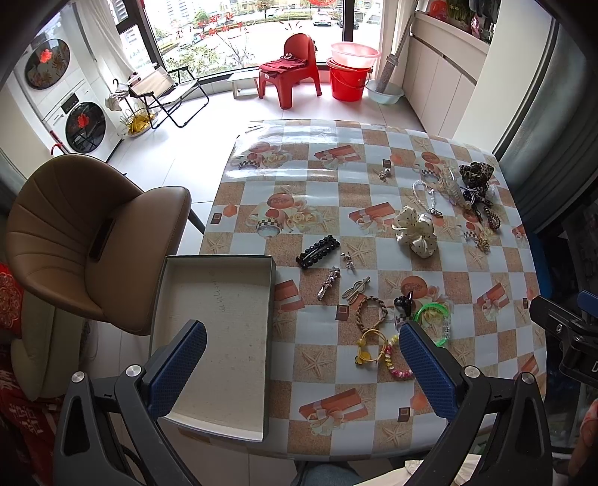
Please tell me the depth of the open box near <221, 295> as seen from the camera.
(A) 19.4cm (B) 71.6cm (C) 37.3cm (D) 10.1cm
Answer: (C)
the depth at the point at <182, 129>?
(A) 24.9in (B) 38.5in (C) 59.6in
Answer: (C)
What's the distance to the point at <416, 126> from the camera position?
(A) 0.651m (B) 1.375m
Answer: (B)
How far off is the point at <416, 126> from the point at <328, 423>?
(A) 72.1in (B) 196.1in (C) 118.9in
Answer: (A)
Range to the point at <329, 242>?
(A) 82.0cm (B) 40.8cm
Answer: (B)
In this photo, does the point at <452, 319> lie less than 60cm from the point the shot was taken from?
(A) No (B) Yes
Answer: (B)
